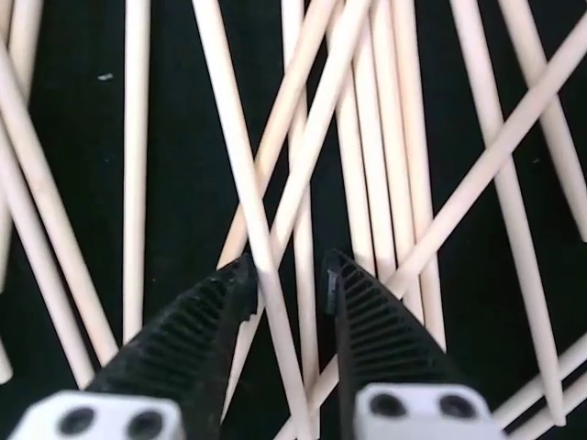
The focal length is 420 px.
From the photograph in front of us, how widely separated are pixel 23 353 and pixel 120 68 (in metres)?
0.100

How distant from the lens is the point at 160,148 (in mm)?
119

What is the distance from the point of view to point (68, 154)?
120 millimetres

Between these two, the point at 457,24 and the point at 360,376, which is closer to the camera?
the point at 360,376

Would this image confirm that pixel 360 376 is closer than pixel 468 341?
Yes

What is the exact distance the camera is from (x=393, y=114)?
0.372ft

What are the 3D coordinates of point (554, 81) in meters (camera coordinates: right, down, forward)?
(0.071, -0.035, 0.110)

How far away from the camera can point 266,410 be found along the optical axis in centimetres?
14.5

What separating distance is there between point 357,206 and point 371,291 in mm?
26

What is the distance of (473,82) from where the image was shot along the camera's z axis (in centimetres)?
11.2

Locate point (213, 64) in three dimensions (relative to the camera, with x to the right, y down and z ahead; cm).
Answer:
(-1.9, -3.8, 10.7)

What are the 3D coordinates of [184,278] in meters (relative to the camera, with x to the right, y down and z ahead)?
(-0.032, 0.020, 0.131)

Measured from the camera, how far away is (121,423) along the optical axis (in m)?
0.070

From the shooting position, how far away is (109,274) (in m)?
0.131

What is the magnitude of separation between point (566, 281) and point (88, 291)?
0.149 metres

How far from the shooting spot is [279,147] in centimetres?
11.6

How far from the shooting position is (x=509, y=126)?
11.4 cm

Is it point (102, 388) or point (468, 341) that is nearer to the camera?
point (102, 388)

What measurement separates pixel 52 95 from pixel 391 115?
0.093m

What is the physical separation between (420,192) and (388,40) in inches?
1.65

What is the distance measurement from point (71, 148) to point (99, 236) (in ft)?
0.089
